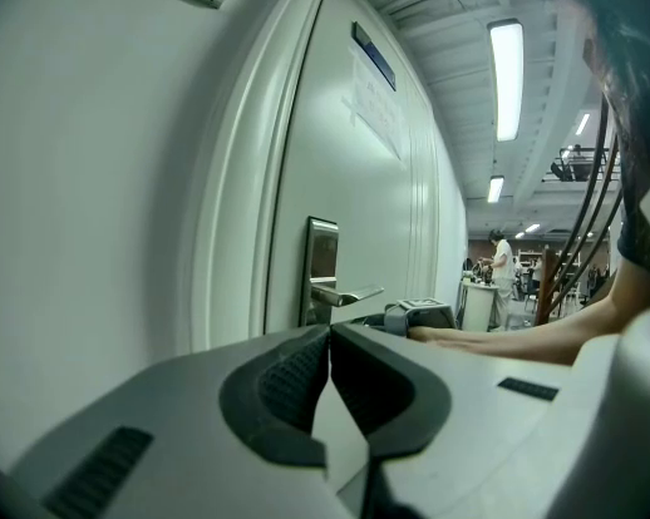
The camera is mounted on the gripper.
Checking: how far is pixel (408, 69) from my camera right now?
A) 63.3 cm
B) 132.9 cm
A
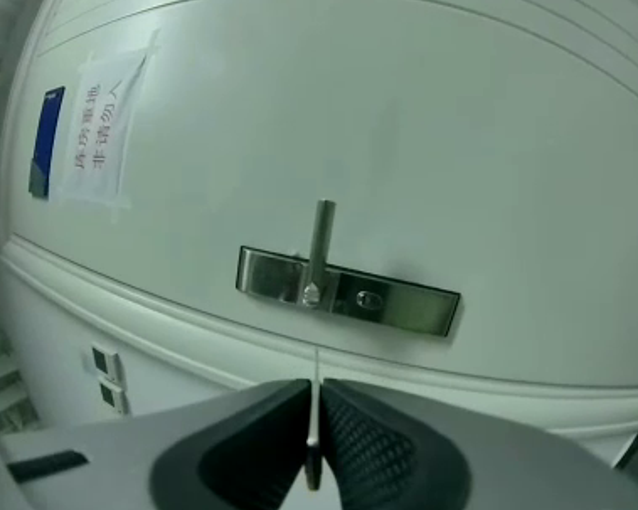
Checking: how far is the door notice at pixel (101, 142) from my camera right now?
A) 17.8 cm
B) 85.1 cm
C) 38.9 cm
C
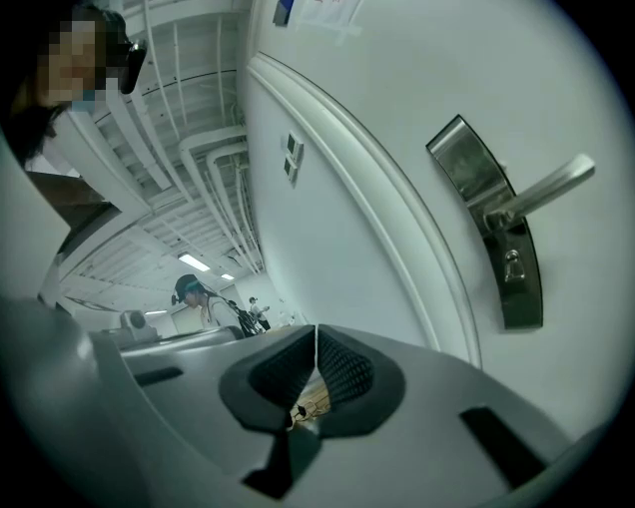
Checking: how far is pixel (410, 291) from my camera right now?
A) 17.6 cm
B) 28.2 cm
B
